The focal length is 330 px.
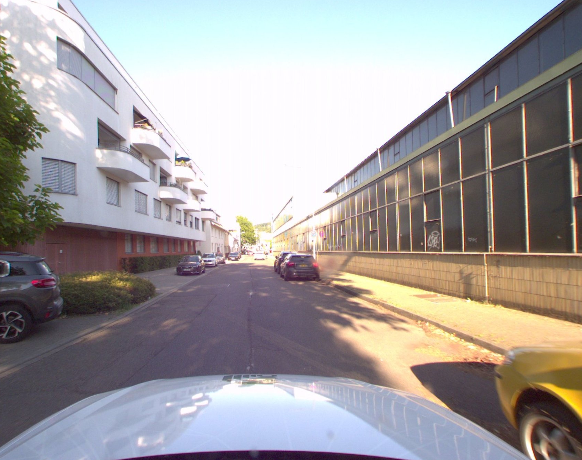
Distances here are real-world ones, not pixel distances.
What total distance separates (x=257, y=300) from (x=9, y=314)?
20.3ft

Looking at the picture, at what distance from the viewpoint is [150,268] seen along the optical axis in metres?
26.9

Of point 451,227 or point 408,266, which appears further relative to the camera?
point 408,266

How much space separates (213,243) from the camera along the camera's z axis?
57.0 m

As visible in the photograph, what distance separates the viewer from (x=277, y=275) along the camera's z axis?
70.9ft

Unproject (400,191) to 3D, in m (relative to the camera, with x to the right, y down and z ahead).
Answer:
(4.05, -1.41, 13.57)

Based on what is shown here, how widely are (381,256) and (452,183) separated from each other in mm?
5487

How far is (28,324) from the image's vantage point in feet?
18.4

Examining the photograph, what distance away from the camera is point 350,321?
7.40 meters

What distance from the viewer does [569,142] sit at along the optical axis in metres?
6.79

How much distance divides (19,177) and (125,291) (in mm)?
5011

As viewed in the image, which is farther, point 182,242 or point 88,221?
point 182,242

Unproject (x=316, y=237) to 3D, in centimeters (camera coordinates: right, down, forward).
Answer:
(191, 64, 2861)

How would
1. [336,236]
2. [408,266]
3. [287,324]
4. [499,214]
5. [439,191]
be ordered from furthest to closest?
[336,236], [408,266], [439,191], [499,214], [287,324]

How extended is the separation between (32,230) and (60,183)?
4833 mm

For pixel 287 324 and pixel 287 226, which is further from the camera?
pixel 287 226

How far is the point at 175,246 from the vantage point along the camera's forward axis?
37.7 metres

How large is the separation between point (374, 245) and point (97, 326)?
12.4m

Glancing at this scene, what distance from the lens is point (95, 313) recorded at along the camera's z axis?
812 centimetres

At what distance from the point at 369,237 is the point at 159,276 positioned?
13382 millimetres

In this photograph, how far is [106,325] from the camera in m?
7.14

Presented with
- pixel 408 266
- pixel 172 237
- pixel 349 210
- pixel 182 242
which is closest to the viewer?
pixel 408 266

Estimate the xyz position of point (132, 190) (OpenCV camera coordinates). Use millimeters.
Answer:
(-11034, -2742, 21989)
